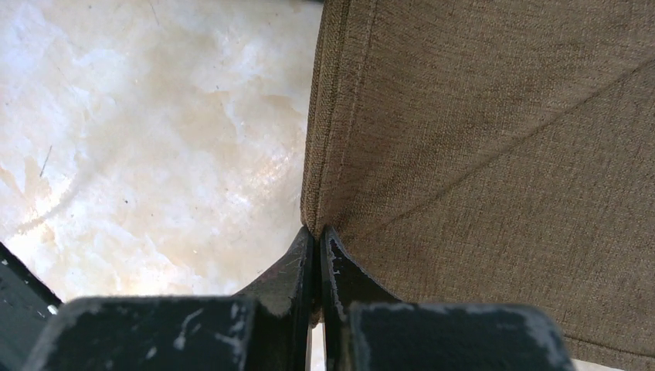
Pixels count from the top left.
I need to know which of the spot at column 583, row 30 and the spot at column 135, row 110 is farther from the camera.
spot at column 135, row 110
Is the spot at column 535, row 151 less than 22 centimetres from the camera?
Yes
the camera and the spot at column 599, row 297 more than 30 centimetres apart?
No
What's the z-distance of the spot at column 381, row 211 from the camera? Report lengths in centimeters. Number only.
17.4
What is the true 3D distance from the spot at column 583, row 30 to the spot at column 343, row 120? Report lengths in centimeters. Number only.
11.6
